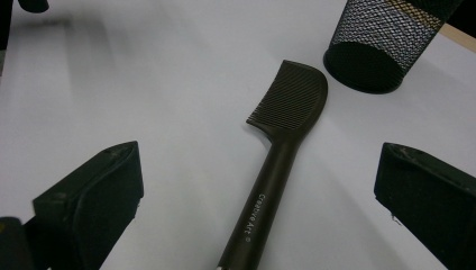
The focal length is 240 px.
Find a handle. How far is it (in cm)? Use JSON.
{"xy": [247, 242], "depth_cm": 12.4}
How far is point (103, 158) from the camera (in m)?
0.07
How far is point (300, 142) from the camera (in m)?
0.18
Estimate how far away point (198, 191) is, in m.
0.16
